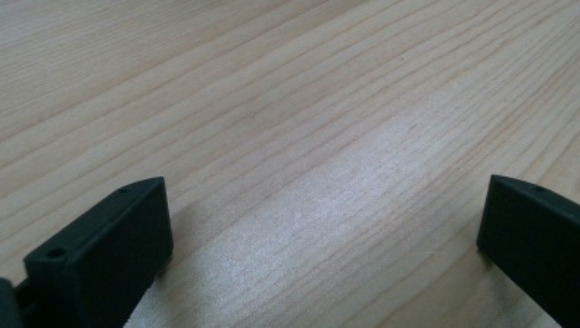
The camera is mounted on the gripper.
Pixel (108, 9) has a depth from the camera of 17.0 cm.
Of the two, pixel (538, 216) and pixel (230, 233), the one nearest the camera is pixel (538, 216).
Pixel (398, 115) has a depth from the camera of 14.0 cm.
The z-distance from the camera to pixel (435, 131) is 13.6 cm.
